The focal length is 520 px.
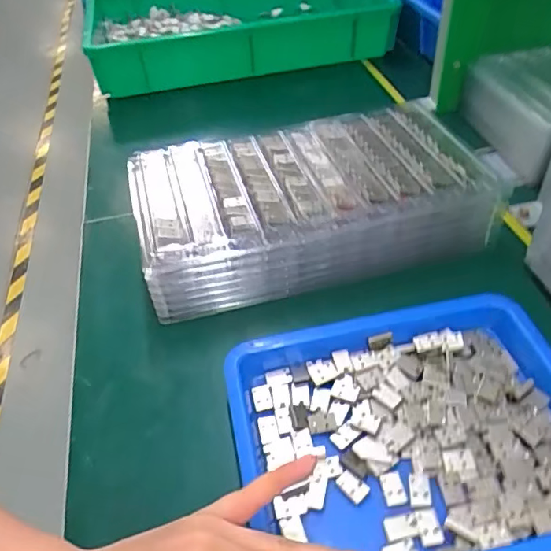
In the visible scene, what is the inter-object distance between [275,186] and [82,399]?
0.739 feet

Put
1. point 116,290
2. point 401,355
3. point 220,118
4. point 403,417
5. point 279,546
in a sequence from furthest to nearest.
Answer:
1. point 220,118
2. point 116,290
3. point 401,355
4. point 403,417
5. point 279,546

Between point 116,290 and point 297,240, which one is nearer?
point 297,240

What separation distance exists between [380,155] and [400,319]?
0.548 feet

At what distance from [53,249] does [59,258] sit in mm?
48

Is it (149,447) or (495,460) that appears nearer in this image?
(495,460)

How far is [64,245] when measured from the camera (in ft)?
7.566

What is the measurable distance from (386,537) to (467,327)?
163 millimetres

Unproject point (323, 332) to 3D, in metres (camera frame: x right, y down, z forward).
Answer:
(0.035, 0.041, 0.376)

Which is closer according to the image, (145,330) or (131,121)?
(145,330)

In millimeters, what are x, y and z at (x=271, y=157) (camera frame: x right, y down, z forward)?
(-4, -109, 481)

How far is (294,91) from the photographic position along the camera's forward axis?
0.745 meters

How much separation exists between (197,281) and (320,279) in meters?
0.101

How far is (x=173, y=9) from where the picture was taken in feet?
3.059

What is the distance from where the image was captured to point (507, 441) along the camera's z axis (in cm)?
32.0

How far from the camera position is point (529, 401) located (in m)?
0.339

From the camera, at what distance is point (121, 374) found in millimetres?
392

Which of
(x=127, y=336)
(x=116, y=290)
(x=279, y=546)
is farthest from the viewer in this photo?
(x=116, y=290)

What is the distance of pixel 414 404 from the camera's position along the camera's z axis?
0.343 metres

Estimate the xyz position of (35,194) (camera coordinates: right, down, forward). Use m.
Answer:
(-0.930, -0.316, 2.030)

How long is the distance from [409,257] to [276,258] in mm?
118

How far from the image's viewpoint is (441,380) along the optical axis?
0.353 m

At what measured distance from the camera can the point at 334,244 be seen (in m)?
0.407
